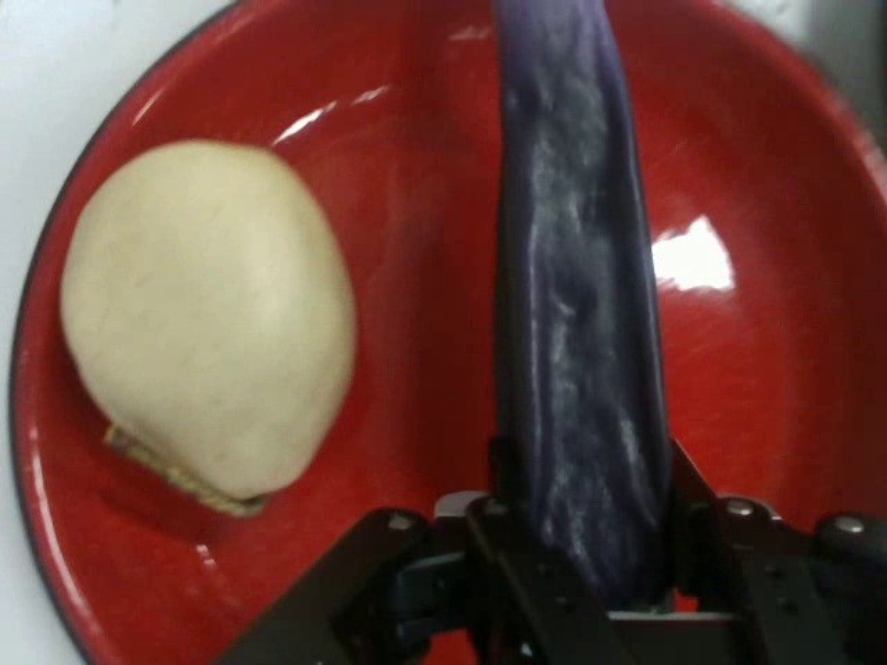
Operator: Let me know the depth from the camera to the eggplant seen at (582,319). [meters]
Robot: Roughly 0.160m from the viewpoint.
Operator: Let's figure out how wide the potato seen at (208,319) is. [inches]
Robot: 2.7in
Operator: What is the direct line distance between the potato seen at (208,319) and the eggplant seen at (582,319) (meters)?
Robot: The distance is about 0.085m.
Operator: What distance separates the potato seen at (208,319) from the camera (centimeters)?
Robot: Depth: 19.0cm.
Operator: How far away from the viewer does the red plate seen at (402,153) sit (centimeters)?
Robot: Its depth is about 25.4cm.
